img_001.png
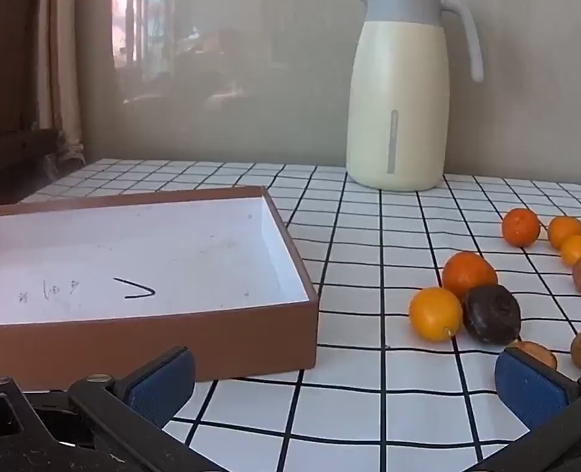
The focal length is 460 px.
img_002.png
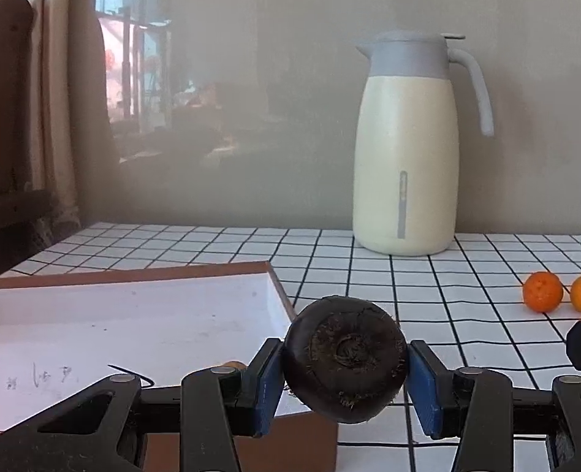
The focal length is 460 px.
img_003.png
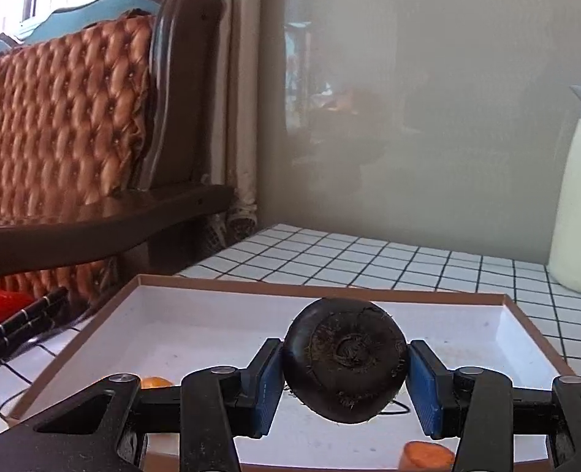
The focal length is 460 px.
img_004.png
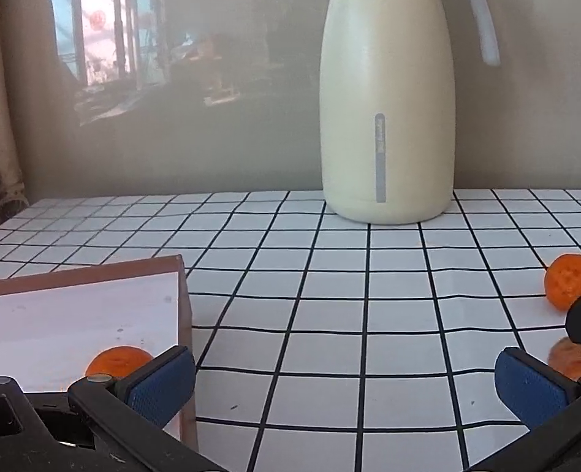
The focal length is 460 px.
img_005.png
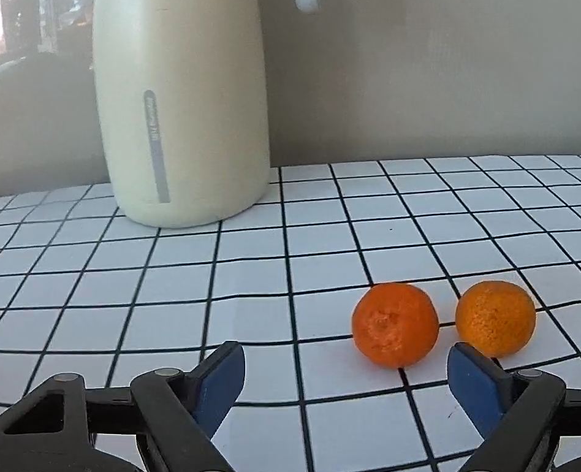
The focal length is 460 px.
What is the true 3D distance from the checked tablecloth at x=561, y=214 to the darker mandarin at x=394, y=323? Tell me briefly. 8.6 inches
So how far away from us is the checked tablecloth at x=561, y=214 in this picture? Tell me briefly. The depth is 12.4 inches.
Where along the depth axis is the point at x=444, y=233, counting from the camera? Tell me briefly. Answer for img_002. Close to 21.1 inches.
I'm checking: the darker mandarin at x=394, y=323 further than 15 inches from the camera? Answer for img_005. no
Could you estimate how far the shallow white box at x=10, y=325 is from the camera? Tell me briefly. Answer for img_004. Around 10.6 inches.
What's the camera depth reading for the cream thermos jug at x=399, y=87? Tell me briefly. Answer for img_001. Roughly 20.3 inches.
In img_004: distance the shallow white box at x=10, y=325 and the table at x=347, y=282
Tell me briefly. Around 9.6 inches.
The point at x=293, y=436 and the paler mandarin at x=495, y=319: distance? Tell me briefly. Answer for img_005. Approximately 4.0 inches.
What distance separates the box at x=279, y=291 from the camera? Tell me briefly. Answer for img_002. I'd estimate 13.5 inches.
